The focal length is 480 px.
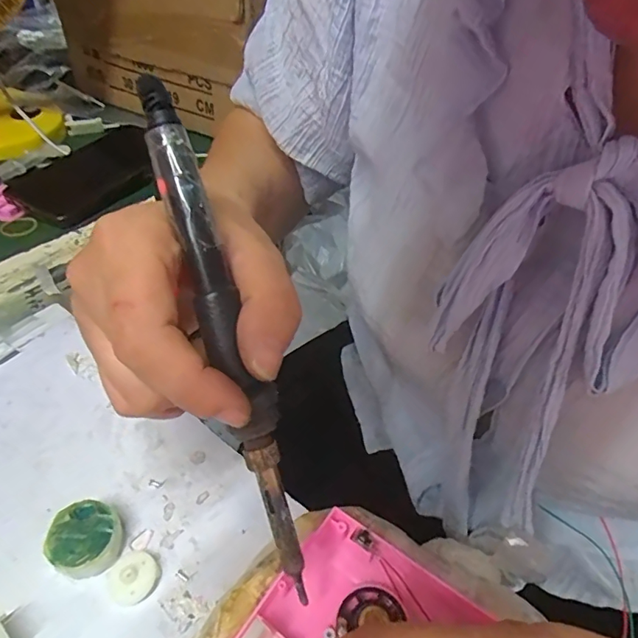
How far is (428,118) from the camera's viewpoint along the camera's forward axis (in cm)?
21.6

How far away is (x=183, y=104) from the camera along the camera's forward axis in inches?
23.43

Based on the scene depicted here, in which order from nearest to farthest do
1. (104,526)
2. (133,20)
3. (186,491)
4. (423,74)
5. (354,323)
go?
(423,74) → (104,526) → (186,491) → (354,323) → (133,20)

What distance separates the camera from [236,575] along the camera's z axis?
239mm

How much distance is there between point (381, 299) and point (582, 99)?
0.129m

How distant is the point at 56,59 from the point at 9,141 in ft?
0.843

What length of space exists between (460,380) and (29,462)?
0.244m

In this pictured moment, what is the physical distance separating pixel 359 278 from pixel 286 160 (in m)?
0.118

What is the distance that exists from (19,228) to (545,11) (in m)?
0.447

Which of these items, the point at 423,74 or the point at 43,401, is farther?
the point at 43,401

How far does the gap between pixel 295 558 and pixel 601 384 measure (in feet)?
0.437

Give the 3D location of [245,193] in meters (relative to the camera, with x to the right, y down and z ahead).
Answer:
(-0.038, -0.065, 0.252)

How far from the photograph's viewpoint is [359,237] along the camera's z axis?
28.0cm

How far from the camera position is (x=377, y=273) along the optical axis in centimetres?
26.2

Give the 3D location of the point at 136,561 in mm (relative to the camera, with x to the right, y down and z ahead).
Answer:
(-89, 118, 236)

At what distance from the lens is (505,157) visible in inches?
7.85

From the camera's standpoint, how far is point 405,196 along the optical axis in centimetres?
23.7

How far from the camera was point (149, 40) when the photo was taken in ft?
1.879

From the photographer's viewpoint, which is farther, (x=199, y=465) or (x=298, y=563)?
(x=199, y=465)

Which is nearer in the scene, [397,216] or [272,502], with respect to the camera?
[272,502]

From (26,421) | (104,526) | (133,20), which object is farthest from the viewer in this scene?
(133,20)

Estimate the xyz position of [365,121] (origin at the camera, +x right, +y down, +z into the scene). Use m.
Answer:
(0.024, -0.101, 0.248)

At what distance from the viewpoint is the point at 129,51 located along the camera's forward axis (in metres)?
0.563
